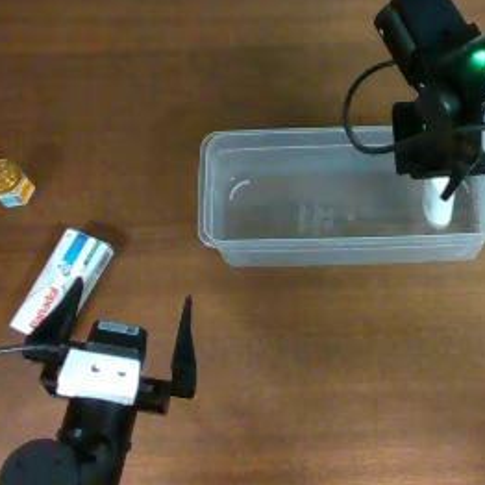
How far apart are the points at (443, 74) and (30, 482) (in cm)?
40.5
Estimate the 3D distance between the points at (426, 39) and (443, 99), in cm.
7.7
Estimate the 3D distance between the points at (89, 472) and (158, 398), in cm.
8.8
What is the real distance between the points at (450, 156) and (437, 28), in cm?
12.1
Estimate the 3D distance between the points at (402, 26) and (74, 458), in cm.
39.7
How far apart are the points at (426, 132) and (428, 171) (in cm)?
4.9
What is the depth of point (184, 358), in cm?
71.2
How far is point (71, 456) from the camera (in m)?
0.600
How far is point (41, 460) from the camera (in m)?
0.599
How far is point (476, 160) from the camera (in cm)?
74.0
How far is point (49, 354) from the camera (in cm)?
69.3
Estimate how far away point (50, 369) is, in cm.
68.8
